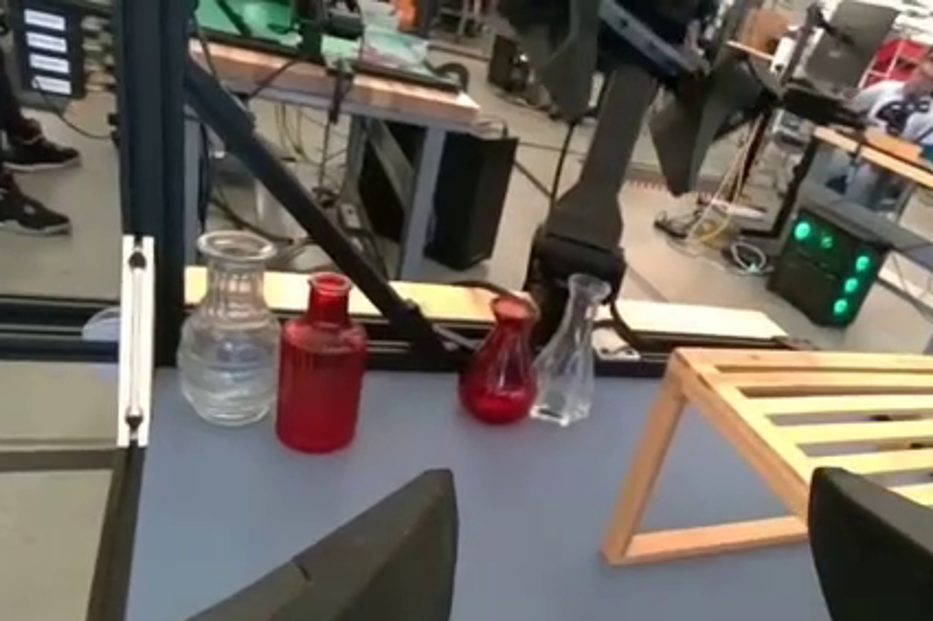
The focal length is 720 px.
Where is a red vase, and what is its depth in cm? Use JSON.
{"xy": [326, 341], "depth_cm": 48.6}
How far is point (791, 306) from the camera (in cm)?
328.9
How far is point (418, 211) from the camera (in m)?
1.861
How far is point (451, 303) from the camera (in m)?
0.752
